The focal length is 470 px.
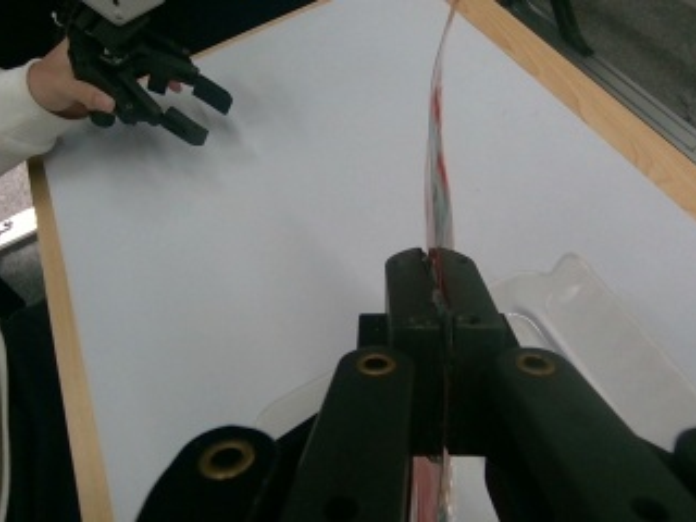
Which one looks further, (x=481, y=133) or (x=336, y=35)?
(x=336, y=35)

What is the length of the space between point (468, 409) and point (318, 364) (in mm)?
304

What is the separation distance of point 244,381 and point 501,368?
0.336m

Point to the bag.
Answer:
(438, 183)

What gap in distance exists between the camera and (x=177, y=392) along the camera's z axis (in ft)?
1.267

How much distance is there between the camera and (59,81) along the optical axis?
44.6 cm

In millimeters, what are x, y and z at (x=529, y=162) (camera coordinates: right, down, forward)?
(169, -92, 427)

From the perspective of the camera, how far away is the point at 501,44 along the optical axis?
0.527m

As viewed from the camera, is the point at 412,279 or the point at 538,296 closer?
the point at 412,279

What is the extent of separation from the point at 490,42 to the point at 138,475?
1.743 feet

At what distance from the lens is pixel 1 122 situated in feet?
1.572

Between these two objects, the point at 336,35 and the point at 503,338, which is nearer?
the point at 503,338

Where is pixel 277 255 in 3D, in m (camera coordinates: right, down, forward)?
(-0.062, -0.005, 0.429)

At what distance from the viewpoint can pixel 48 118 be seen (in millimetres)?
485

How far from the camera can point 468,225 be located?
0.407m

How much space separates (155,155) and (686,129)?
126.4 cm

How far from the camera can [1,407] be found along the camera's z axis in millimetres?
498

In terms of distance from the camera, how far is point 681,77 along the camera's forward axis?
123.6 centimetres

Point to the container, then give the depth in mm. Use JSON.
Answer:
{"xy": [605, 351], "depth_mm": 311}
